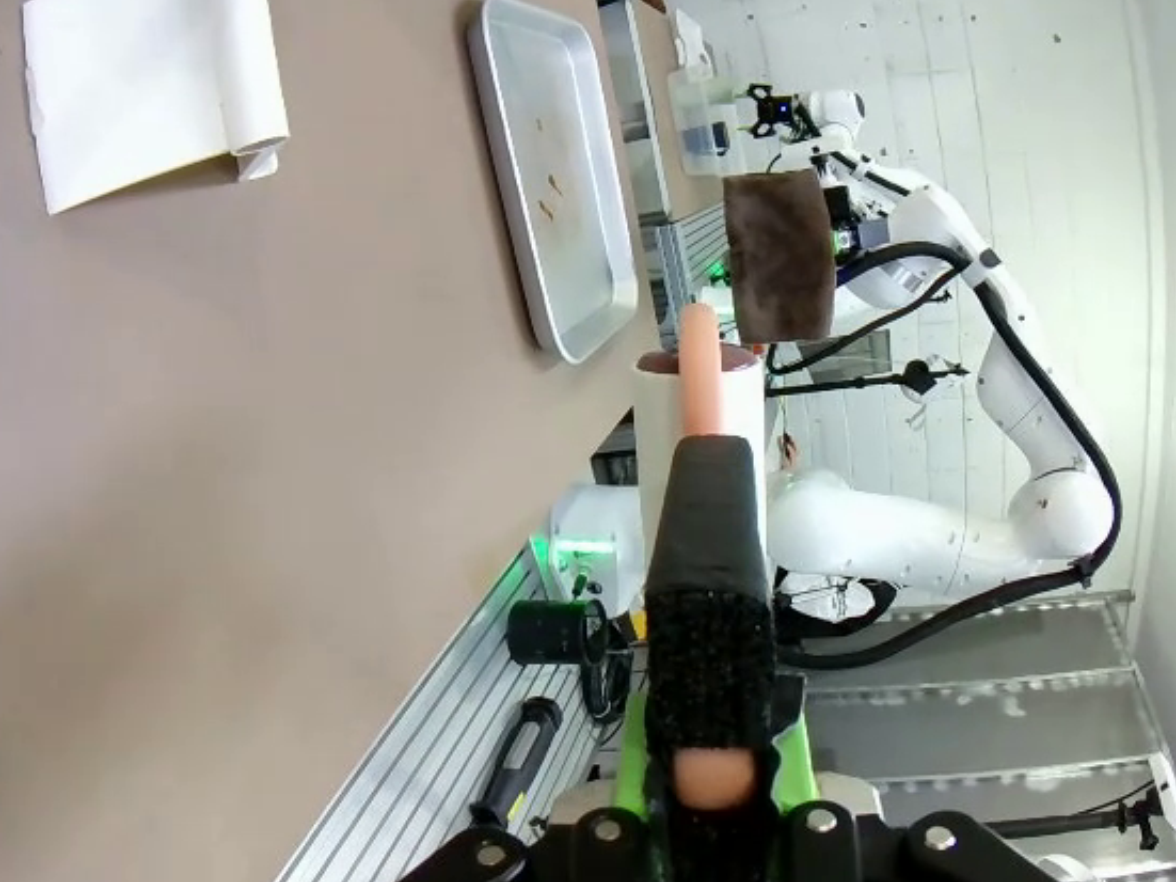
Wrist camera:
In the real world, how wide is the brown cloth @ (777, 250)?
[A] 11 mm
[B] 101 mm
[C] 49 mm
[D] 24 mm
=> B
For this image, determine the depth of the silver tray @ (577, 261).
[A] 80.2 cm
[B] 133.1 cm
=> A
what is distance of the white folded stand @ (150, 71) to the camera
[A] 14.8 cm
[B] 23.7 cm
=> B
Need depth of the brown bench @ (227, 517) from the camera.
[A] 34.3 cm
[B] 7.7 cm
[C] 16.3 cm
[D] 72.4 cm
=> A
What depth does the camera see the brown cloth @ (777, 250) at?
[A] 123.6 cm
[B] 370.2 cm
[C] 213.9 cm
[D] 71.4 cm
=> D
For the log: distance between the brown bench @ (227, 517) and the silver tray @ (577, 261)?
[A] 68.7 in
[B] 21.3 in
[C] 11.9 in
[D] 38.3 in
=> B
